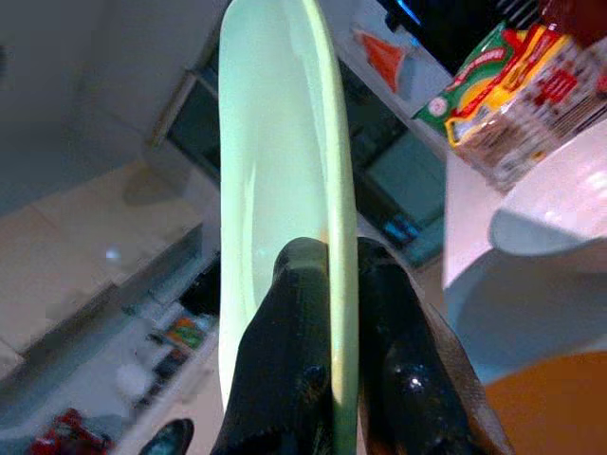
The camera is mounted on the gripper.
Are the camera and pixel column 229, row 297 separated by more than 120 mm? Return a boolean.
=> true
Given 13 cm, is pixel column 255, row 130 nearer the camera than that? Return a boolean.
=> false
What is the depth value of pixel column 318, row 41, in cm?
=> about 7.3 cm
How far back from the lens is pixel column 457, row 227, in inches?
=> about 22.0 in
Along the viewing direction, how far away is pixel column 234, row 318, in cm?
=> about 20.7 cm
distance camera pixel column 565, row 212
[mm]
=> about 314 mm
